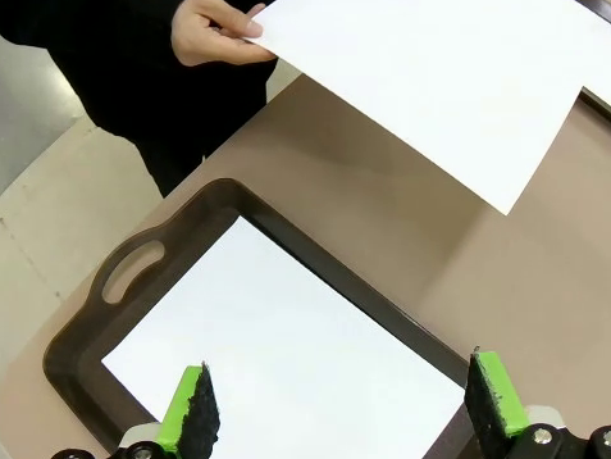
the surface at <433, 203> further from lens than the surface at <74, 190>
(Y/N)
N
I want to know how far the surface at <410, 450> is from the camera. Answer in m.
0.40 m
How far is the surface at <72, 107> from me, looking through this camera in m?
1.66 m
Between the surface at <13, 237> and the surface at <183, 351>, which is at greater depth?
The surface at <13, 237>
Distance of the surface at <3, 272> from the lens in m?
1.37 m
